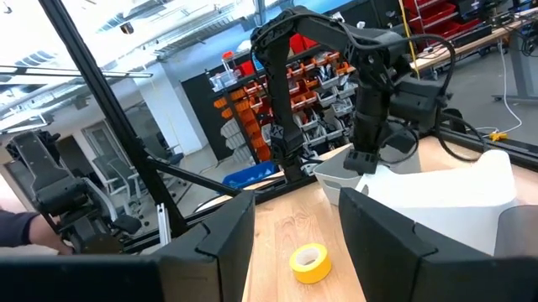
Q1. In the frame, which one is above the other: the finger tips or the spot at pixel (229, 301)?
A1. the finger tips

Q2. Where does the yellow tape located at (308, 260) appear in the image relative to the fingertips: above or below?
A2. below

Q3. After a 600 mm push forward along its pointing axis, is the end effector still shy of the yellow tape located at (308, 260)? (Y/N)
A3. N

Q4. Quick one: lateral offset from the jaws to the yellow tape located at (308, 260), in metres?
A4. right by 0.052 m

